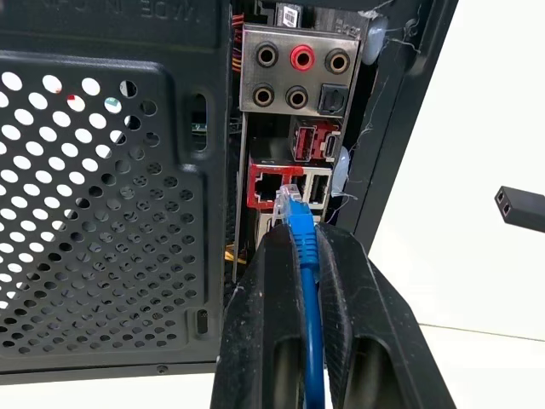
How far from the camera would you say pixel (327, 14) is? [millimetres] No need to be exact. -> Maybe 119 mm.
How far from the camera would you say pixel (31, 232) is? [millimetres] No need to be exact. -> Maybe 129 mm.
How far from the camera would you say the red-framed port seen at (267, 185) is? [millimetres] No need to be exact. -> Maybe 131 mm.
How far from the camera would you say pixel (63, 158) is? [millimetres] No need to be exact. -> Maybe 115 mm.
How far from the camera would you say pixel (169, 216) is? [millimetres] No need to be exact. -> Maybe 132 mm.
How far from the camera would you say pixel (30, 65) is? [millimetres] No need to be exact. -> Maybe 96 mm.
